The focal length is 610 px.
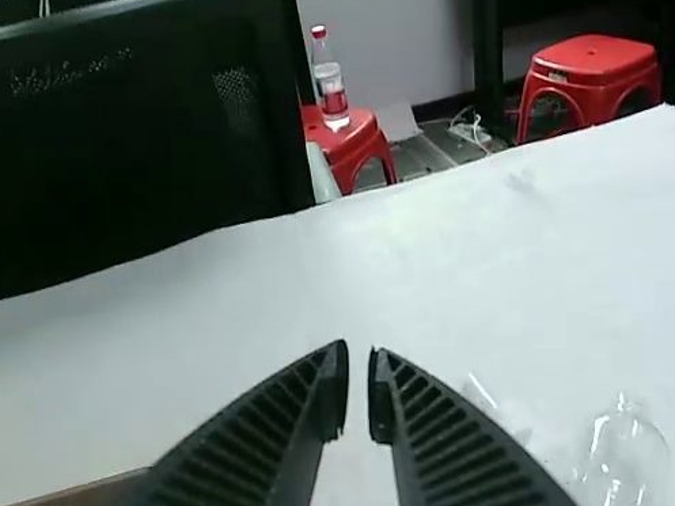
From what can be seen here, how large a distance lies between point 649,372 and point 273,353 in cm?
21.5

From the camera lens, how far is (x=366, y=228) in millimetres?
466

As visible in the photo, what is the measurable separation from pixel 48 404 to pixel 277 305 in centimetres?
14.6

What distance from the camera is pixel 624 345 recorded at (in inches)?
13.26

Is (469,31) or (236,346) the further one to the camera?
(469,31)

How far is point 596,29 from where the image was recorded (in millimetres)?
1997

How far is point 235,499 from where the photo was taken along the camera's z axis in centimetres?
8.8

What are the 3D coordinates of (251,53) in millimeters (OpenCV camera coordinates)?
(-74, -173, 544)

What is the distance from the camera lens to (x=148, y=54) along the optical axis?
52.4 centimetres

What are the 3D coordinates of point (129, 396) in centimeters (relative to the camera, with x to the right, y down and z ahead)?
(-12.1, 8.4, 36.7)

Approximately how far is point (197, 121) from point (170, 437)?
1.065ft

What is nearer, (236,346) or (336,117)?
(236,346)

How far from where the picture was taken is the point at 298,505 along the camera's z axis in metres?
0.104

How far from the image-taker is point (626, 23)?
2003 mm

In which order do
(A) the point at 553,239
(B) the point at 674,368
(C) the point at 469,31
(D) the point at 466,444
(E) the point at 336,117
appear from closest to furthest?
(D) the point at 466,444 < (B) the point at 674,368 < (A) the point at 553,239 < (E) the point at 336,117 < (C) the point at 469,31

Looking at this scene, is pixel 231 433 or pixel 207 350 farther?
pixel 207 350

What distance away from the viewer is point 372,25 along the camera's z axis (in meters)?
1.923

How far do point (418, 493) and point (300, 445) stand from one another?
0.98 inches

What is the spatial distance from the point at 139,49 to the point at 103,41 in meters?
0.027

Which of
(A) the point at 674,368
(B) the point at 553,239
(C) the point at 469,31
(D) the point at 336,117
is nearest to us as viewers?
(A) the point at 674,368

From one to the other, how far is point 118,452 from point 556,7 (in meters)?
1.962

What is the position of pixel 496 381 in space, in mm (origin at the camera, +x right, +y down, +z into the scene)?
(87, 71, 330)

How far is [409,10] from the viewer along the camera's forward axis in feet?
6.320
